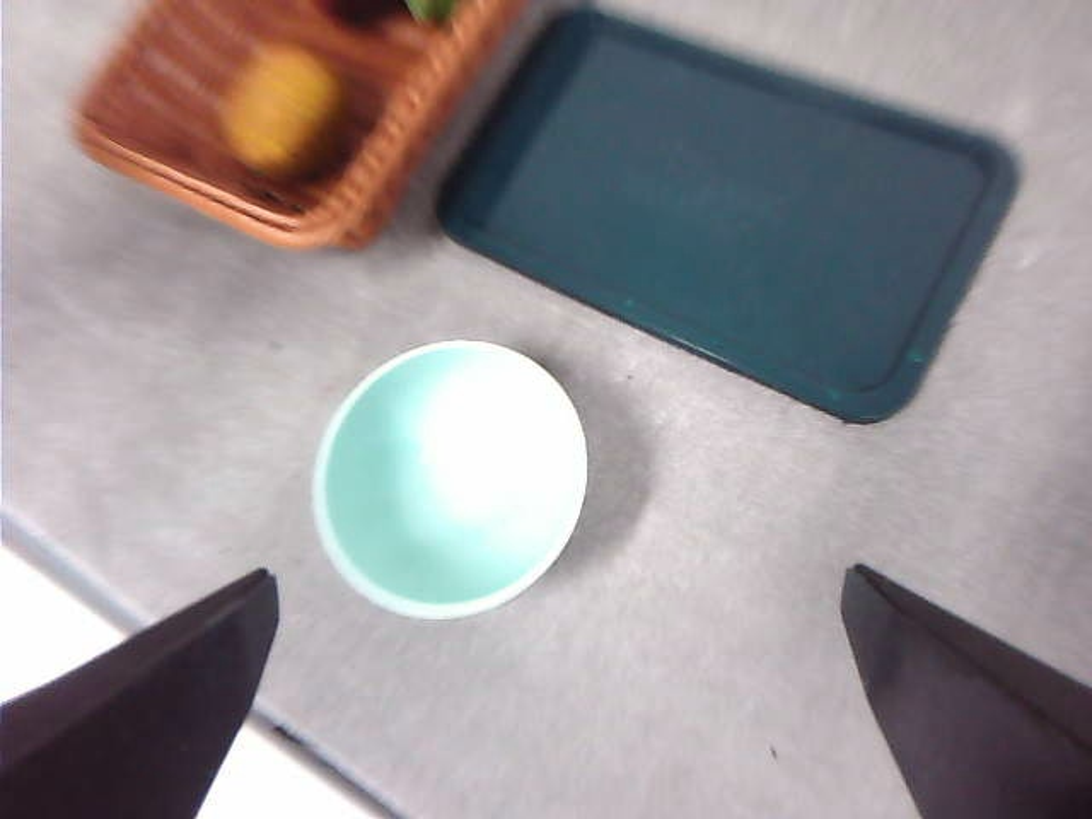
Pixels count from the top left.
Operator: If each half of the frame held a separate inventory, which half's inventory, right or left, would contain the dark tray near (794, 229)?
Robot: right
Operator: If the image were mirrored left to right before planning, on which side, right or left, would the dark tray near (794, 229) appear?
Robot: left
